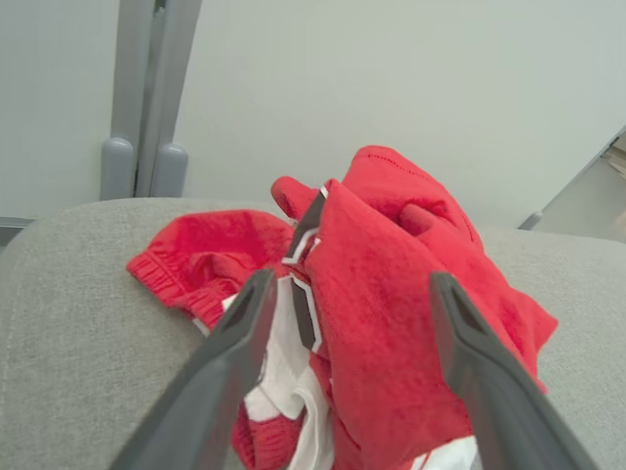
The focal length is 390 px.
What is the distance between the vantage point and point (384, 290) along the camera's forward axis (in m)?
0.154

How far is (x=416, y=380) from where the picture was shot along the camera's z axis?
14.6cm

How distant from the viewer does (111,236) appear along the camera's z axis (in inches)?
11.34

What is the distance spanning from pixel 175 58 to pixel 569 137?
33.12 inches

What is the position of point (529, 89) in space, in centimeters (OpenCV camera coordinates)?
(41.3, -27.8, 70.8)

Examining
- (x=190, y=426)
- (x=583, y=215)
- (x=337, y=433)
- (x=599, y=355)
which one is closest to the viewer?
(x=190, y=426)

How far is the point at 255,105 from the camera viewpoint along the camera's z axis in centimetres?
57.3

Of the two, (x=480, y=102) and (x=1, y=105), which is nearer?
(x=1, y=105)

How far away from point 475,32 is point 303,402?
626 millimetres

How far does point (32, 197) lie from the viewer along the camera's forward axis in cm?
56.5

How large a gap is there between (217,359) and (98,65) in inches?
20.22

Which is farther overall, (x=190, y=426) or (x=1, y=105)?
(x=1, y=105)

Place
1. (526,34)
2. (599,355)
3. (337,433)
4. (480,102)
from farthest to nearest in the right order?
1. (480,102)
2. (526,34)
3. (599,355)
4. (337,433)

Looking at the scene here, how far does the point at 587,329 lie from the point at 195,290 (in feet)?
1.432

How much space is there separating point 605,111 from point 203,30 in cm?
85.9

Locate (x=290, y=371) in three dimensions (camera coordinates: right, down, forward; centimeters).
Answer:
(-1.1, 6.7, 18.6)

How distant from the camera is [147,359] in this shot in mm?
225

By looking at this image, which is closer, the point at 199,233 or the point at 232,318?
the point at 232,318

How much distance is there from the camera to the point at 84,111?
1.659 ft

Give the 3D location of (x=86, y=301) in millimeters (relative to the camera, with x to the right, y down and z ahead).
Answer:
(-142, 42, 246)

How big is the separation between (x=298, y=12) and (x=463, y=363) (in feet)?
1.722

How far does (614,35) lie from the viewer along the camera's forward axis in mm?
670

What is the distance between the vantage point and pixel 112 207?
0.320m
